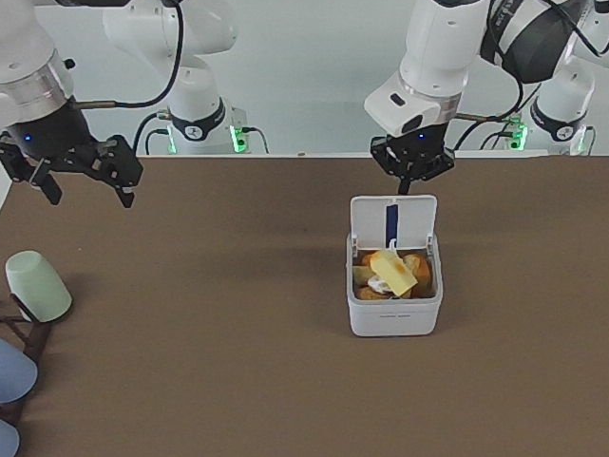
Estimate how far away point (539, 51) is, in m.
0.682
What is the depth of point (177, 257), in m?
1.083
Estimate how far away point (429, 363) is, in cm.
96.7
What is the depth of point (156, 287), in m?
1.044
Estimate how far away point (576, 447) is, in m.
0.888
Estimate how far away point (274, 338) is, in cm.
98.9
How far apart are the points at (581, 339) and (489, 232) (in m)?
0.271
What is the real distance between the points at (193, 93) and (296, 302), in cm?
52.1
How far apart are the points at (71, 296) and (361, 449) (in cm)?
57.1
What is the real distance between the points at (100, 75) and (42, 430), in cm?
126.3
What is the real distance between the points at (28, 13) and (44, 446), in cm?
63.4
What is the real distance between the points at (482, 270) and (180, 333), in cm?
54.7
